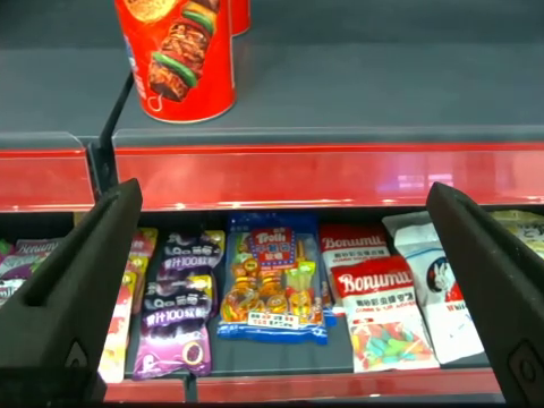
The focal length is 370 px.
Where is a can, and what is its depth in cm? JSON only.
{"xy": [177, 33], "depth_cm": 20.3}
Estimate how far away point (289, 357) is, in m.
0.54
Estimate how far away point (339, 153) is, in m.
0.23
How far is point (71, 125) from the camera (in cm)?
24.4
